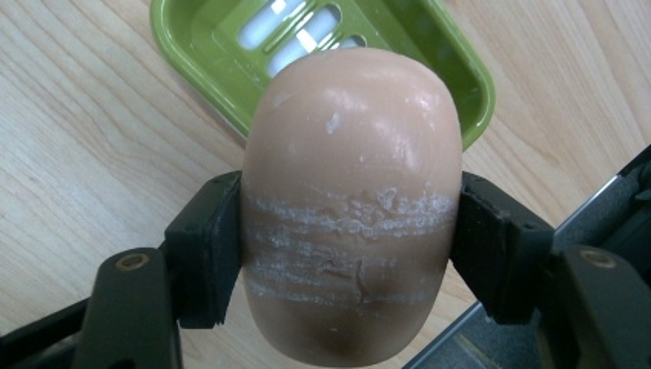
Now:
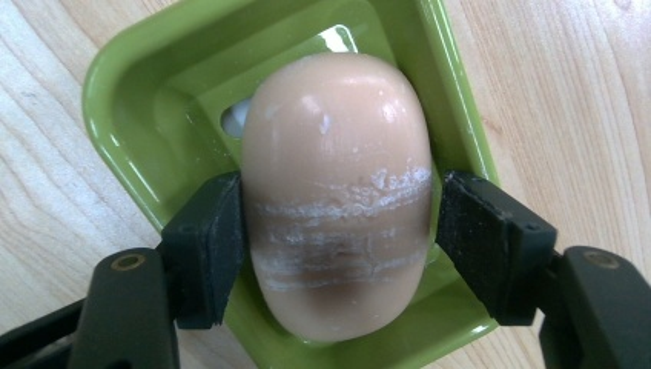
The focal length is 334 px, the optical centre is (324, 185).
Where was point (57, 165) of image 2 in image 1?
[134, 99]
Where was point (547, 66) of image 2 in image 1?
out of view
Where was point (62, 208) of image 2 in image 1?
[143, 133]
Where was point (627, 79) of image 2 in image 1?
out of view
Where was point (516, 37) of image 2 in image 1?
out of view
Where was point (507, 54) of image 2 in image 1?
out of view
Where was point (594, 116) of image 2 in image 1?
out of view
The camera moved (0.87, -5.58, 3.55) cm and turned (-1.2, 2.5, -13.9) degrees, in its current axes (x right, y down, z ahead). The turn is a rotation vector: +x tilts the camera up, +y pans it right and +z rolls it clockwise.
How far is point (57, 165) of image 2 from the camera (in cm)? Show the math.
In image 1: (134, 99)
Lens distortion: small
Without the rotation = (134, 99) rotated by (1.2, -2.5, 13.9) degrees = (141, 43)
Disparity in y = 43 - 165 = -122 px
Pixels from centre = 43 - 185 = -142 px
Depth = (focal length * move down - pixels from centre * move ahead) / disparity = (334 * (-5.58) - (-142) * 3.55) / (-122) = (-1863.72 - (-504.1)) / (-122) = -1359.62 / (-122) = 11.1 cm
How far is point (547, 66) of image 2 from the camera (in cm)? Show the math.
In image 1: out of view, so can't triangulate
Depth ~ 12.3 cm
